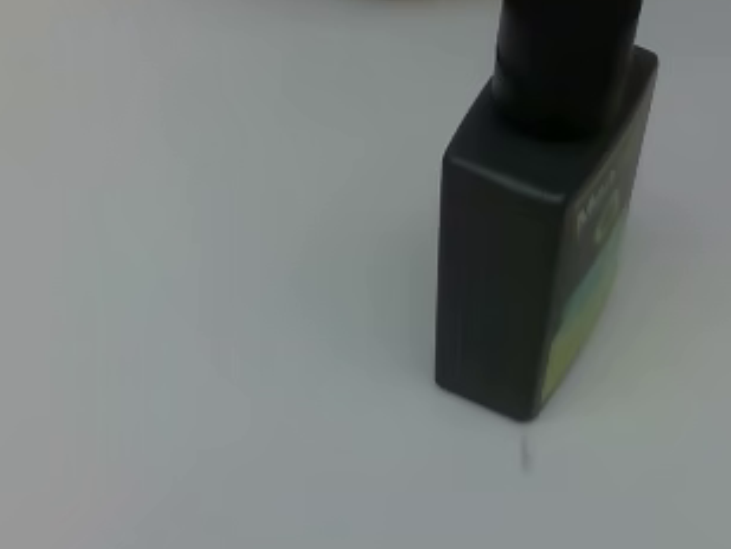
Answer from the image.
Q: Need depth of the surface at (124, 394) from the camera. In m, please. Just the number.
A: 0.435
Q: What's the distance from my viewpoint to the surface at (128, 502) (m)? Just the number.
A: 0.412
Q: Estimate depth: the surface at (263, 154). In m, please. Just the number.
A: 0.493
